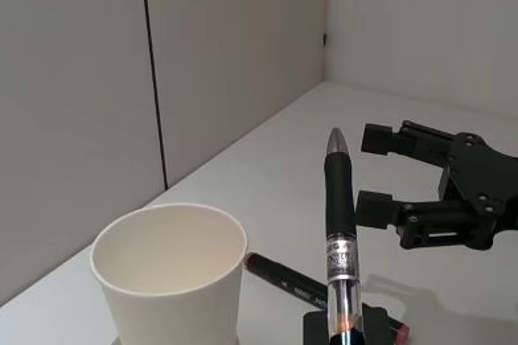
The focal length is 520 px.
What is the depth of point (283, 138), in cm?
70.3
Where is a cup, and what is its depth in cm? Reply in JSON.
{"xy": [167, 262], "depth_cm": 35.1}
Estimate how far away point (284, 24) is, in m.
0.73
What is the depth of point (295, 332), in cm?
39.9
